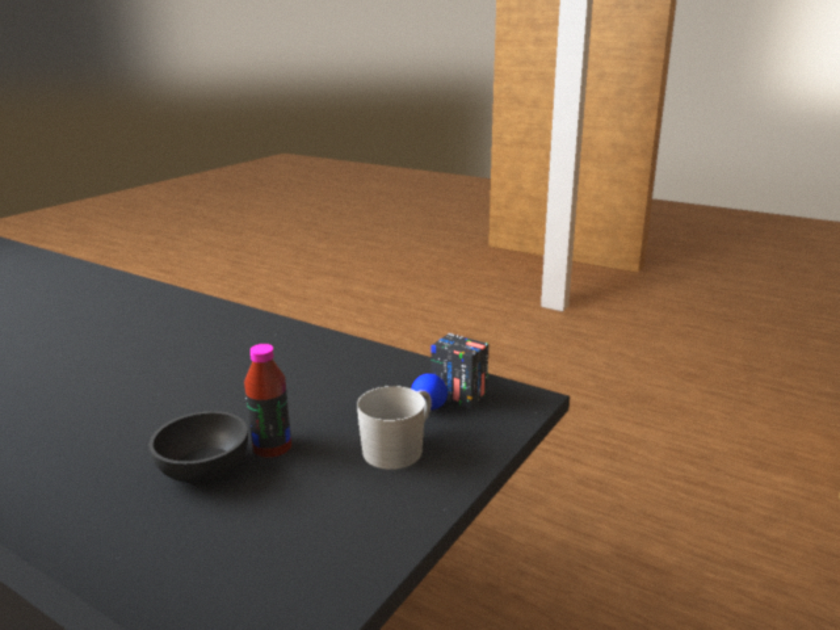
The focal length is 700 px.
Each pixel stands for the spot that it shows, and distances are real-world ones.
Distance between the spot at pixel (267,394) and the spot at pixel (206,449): 5 in
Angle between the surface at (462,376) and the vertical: 0 deg
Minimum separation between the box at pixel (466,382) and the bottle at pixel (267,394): 10 in
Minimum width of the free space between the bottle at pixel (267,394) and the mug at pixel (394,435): 4 in
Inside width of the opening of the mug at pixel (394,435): 4 in
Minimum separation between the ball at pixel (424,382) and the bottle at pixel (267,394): 8 in
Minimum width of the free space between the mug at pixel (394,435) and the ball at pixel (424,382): 1 in
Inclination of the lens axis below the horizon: 23 deg
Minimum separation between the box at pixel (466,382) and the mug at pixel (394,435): 3 in
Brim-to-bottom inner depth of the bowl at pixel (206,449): 2 in
